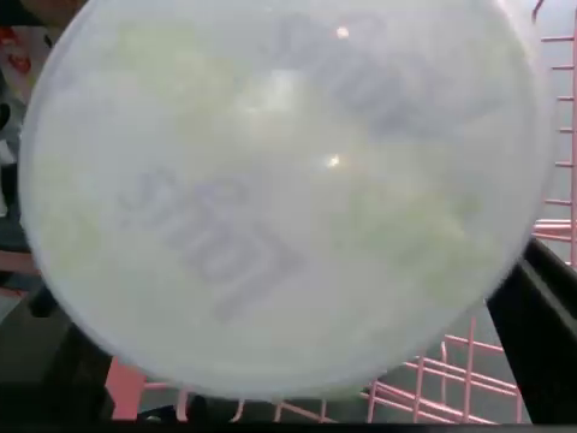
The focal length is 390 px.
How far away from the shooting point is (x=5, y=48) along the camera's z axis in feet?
0.986

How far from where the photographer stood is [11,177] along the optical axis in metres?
0.521

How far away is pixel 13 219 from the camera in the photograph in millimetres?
496

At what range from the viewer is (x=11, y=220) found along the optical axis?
495 millimetres
